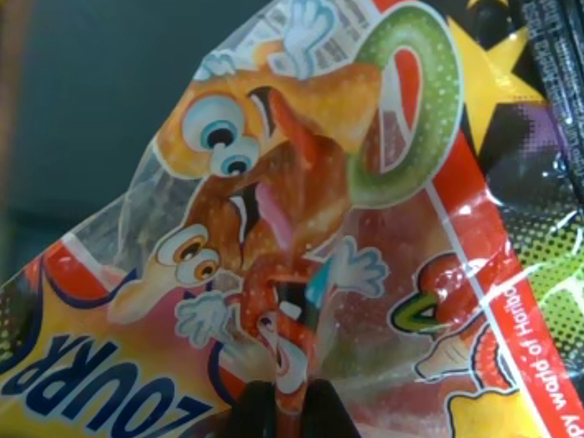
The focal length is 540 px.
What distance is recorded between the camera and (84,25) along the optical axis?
0.222 m

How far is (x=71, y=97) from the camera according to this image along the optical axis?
0.211 metres

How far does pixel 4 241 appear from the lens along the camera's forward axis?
21.9 centimetres

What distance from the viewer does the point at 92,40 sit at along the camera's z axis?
0.220 meters

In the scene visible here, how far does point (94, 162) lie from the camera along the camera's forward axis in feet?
0.712

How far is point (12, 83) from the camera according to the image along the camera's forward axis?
21.6cm

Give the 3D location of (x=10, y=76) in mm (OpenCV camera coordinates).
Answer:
(-115, -58, 216)

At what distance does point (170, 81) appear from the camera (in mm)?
237

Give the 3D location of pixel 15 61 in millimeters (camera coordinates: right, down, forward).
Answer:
(-114, -65, 217)

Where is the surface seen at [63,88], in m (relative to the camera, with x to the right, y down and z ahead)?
(-0.091, -0.052, 0.210)

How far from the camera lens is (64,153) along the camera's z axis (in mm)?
213

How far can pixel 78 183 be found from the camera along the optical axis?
21.6 centimetres
